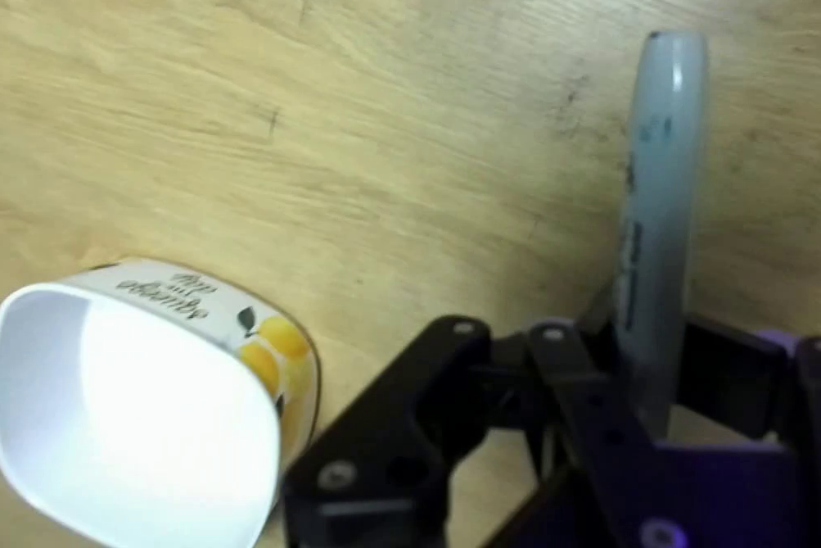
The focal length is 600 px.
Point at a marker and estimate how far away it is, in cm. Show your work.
Position in the image: (665, 179)
Endpoints: (621, 230), (690, 236)
Size in pixels = sqrt((690 - 621)^2 + (236 - 230)^2) = 69 px
Real size ≈ 1.5 cm
Depth = focal length * real size / size in pixels = 600 * 1.5 / 69 = 13.0 cm
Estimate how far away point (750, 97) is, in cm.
28.3
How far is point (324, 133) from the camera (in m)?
0.324
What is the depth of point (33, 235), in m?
0.380
